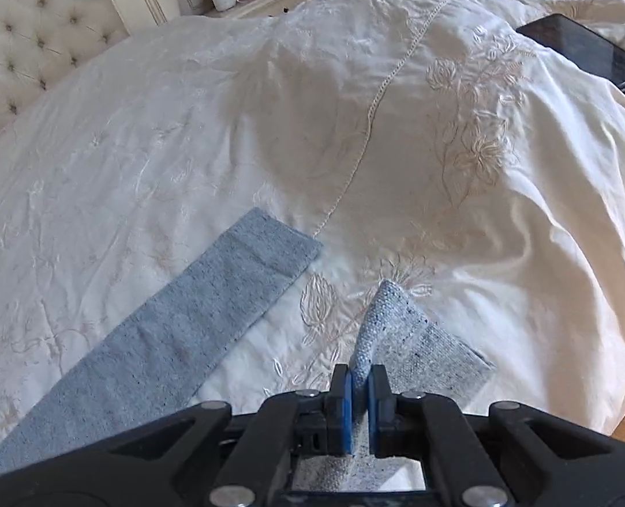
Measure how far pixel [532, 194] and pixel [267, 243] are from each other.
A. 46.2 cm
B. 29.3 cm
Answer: B. 29.3 cm
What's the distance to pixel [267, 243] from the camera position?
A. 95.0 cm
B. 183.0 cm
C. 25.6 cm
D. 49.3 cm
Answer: D. 49.3 cm
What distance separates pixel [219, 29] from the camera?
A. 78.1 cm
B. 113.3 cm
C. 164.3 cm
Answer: B. 113.3 cm
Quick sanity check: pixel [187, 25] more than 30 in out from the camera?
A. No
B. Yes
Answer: B. Yes
